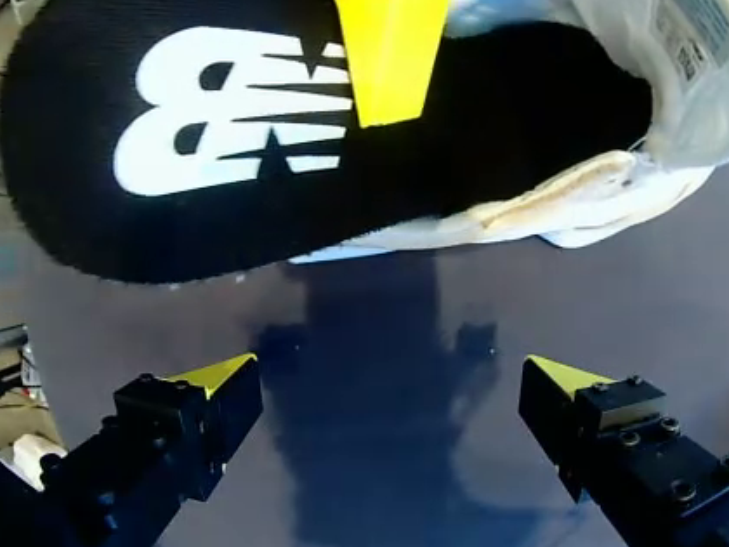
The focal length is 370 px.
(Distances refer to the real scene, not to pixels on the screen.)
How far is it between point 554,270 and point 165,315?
23.5cm

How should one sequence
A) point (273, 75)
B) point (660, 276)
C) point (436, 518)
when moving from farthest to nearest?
1. point (436, 518)
2. point (660, 276)
3. point (273, 75)

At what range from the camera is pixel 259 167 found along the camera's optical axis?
62mm

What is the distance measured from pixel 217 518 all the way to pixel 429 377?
0.199 metres

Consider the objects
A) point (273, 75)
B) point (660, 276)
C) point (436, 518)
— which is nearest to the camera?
point (273, 75)

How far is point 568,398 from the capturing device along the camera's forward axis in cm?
7.7

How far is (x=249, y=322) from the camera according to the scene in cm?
20.1

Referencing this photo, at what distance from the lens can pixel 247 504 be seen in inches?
8.45

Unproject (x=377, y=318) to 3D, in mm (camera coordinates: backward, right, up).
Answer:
(-198, 7, -25)

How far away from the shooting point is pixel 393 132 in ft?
0.272

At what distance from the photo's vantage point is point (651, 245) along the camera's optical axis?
0.616 ft

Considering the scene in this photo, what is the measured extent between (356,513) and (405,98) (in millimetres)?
247

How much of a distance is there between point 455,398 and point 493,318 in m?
0.052

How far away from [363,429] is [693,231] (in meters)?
0.267

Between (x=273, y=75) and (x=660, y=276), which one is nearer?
(x=273, y=75)

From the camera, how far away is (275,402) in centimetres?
20.5

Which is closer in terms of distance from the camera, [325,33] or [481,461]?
[325,33]

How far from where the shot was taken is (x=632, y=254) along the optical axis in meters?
0.189

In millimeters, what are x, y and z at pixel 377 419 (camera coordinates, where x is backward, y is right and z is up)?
(-204, 6, -86)

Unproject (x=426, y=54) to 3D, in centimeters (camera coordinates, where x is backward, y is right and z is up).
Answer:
(-6.9, 1.3, 4.8)

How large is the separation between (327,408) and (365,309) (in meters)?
0.065

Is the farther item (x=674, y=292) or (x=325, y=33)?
(x=674, y=292)

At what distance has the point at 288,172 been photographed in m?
0.067
